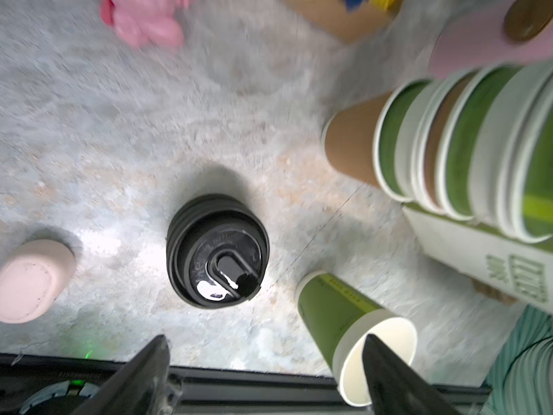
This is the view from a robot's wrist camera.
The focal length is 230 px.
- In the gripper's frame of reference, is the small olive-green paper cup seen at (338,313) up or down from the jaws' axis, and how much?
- down: 90 millimetres
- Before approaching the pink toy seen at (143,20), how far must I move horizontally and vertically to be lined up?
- left: 80 millimetres and up: 126 millimetres
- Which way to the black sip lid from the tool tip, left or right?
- left
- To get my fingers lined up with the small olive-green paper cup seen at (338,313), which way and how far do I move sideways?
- right: 71 millimetres
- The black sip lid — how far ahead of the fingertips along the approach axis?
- 93 millimetres
